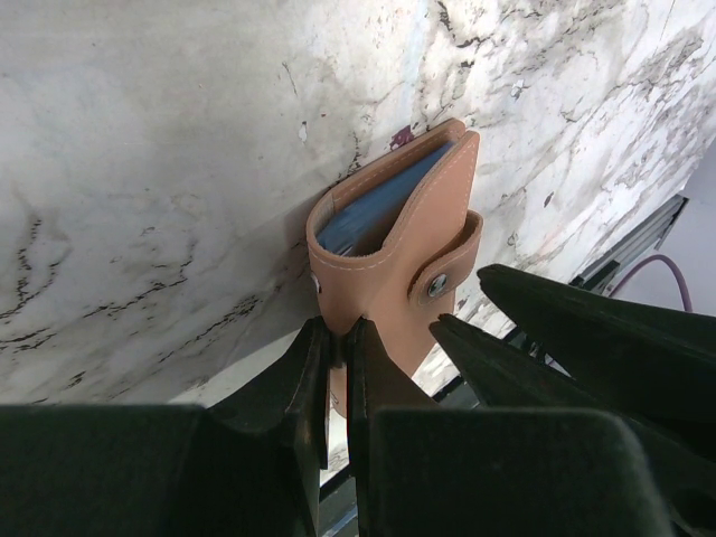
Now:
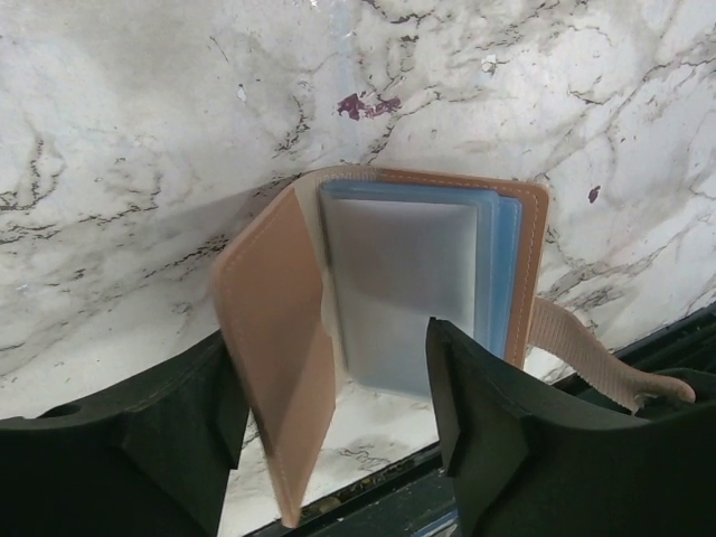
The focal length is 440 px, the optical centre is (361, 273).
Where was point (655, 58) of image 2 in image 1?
[616, 80]
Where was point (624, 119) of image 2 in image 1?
[584, 133]
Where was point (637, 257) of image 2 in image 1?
[556, 245]
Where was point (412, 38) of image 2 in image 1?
[469, 64]
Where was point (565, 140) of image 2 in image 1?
[545, 156]
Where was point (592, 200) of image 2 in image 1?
[545, 205]
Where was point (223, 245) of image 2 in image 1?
[251, 306]
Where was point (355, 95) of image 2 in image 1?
[408, 127]
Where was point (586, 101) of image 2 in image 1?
[567, 119]
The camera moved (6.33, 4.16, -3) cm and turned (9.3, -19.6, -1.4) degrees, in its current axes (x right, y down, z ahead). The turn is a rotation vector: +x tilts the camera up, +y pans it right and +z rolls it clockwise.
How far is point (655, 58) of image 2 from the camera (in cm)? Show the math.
Same point in image 1: (616, 80)
Lens distortion: small
With the camera's turn undone = (616, 80) rotated by (-9.3, 19.6, 1.4) degrees = (855, 124)
Shift in x = 855 − 655 = 200 px
Pixels from centre = 855 − 361 = 494 px
Depth = (focal length × move right − pixels from centre × move ahead) / shift = (440 × 6.33 − 494 × (-3)) / 200 = (2785.2 − (-1482)) / 200 = 4267.2 / 200 = 21.3 cm
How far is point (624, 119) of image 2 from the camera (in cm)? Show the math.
Same point in image 1: (584, 133)
Lens distortion: small
With the camera's turn undone = (584, 133) rotated by (-9.3, 19.6, 1.4) degrees = (811, 190)
Shift in x = 811 − 624 = 187 px
Pixels from centre = 811 − 361 = 450 px
Depth = (focal length × move right − pixels from centre × move ahead) / shift = (440 × 6.33 − 450 × (-3)) / 187 = (2785.2 − (-1350)) / 187 = 4135.2 / 187 = 22.1 cm
